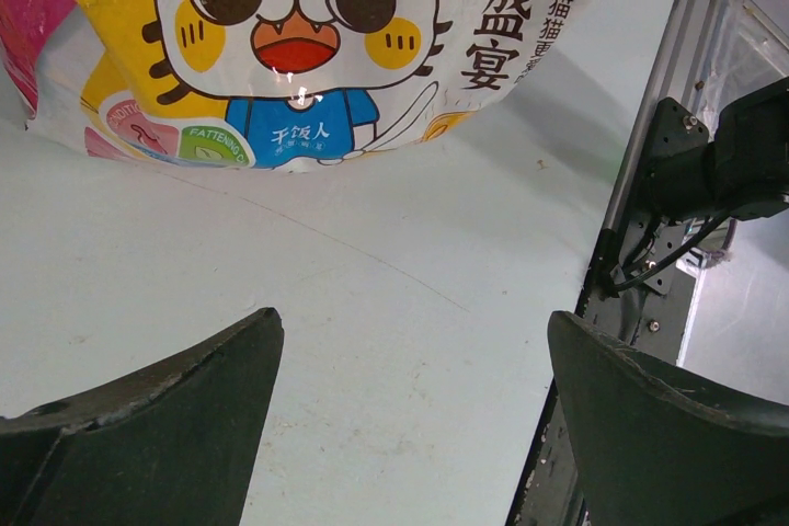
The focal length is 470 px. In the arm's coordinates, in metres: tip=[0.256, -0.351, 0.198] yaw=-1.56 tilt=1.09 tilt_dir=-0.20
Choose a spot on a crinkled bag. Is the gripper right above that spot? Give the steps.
Crinkled bag: pixel (283, 84)
Spot straight below the gripper: (308, 331)
Offset right in the image ≈ -0.038 m
Offset up in the image ≈ 0.095 m
Image right, in the arm's axes = (cos(yaw), sin(yaw)) = (cos(-1.56), sin(-1.56)) = (0.011, -1.000)
Image up, in the arm's axes = (-sin(yaw), cos(yaw)) = (1.000, 0.011)
Move = offset right * image right + offset up * image up = -0.038 * (0.011, -1.000) + 0.095 * (1.000, 0.011) = (0.095, 0.039) m
Target = tip + move = (0.256, -0.351) + (0.095, 0.039) = (0.351, -0.312) m
Length of the move = sqrt(0.095^2 + 0.039^2) = 0.103 m
Lined up (within 0.02 m)? 0.103 >= 0.02, so no
